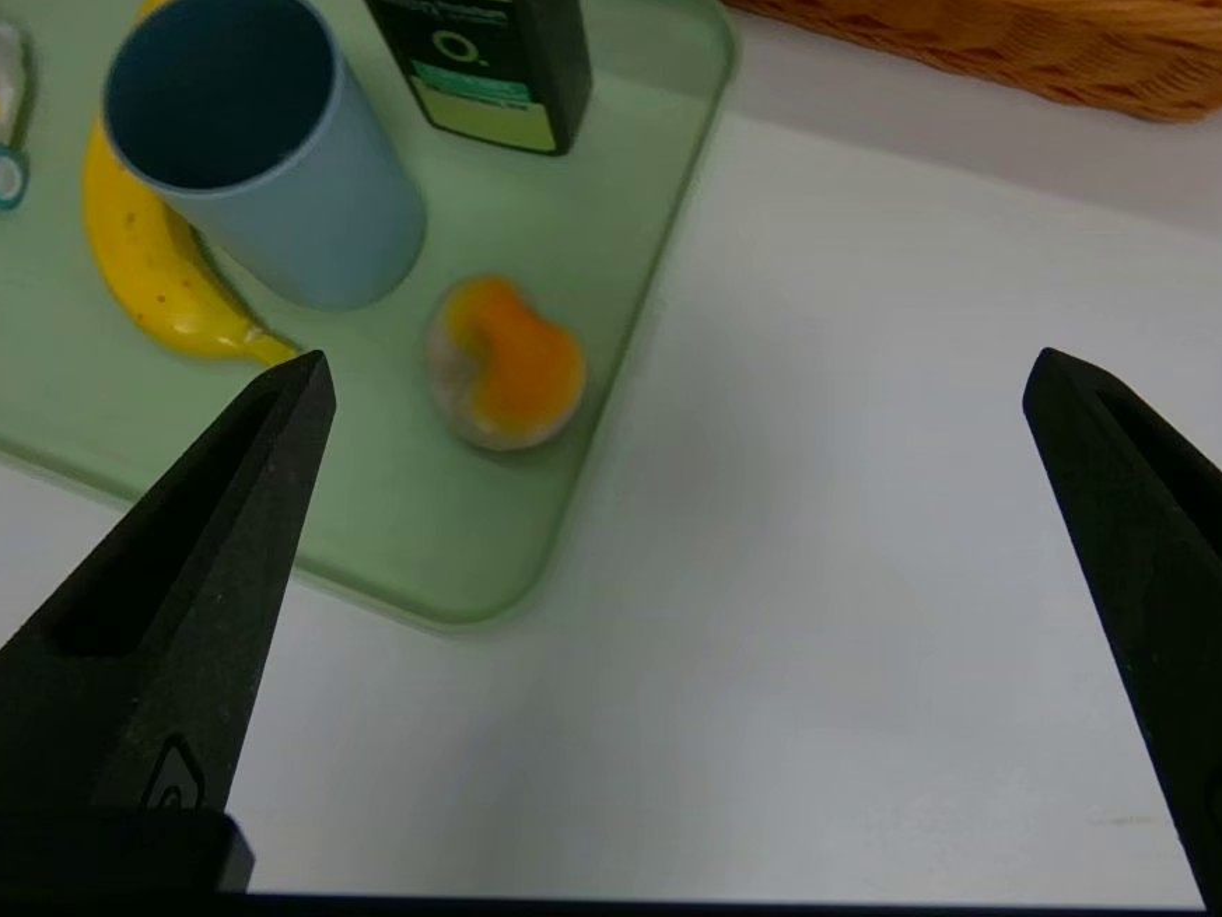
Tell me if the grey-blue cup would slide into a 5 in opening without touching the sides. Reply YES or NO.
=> YES
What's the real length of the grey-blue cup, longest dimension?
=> 4.4 in
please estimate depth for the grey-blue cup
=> 12.6 in
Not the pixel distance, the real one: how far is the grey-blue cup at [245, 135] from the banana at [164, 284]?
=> 2.4 in
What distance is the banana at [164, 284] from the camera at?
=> 12.9 in
